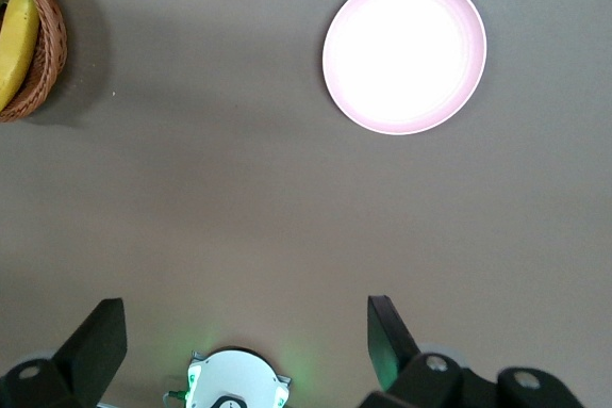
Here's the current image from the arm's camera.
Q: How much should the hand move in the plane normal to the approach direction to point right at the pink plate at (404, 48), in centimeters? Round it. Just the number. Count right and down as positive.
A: 18, -15
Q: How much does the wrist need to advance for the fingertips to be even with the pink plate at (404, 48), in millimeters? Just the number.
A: 367
